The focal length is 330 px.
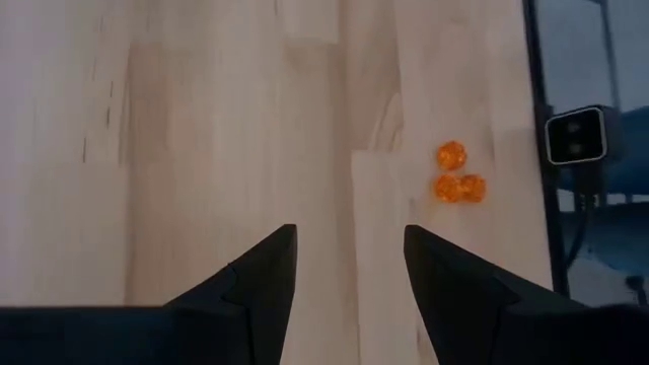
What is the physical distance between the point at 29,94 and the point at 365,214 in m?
0.207

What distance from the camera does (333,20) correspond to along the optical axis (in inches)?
9.59

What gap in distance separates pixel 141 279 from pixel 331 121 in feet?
0.503

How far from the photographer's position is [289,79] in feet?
0.741

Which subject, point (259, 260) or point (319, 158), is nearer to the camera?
point (259, 260)

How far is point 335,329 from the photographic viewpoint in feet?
0.712

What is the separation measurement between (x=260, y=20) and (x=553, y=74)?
29.6 cm

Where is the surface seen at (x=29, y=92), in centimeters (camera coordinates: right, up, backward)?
(-15.7, 4.9, -17.2)

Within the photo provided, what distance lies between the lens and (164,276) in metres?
0.185

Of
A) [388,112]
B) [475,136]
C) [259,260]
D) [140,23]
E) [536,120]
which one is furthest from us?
[536,120]

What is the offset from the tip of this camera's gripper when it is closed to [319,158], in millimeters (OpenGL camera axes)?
(-15, 38, -118)

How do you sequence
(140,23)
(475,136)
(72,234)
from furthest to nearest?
1. (475,136)
2. (140,23)
3. (72,234)

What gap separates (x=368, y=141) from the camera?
24.3 cm

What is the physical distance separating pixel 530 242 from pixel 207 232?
27.2 centimetres

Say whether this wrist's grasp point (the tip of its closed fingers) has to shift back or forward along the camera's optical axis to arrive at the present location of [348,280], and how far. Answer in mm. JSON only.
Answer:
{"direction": "forward", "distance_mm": 115}

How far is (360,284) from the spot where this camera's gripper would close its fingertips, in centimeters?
12.9

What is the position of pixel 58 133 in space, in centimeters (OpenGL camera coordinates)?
(-14.4, 2.8, -17.4)

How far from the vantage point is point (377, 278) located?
233 millimetres

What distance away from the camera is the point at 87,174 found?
177mm

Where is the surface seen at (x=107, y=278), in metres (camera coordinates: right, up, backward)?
(-0.118, -0.050, -0.175)

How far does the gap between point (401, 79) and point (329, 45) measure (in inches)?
2.50

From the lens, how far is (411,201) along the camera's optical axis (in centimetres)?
25.0

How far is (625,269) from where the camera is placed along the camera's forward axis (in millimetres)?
334

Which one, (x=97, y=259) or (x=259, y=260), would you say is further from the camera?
(x=97, y=259)

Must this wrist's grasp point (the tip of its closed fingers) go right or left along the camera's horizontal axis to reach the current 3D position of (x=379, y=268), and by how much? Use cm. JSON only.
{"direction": "right", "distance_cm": 2.8}

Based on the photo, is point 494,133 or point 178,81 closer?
point 178,81

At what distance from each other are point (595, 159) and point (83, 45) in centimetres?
37.2
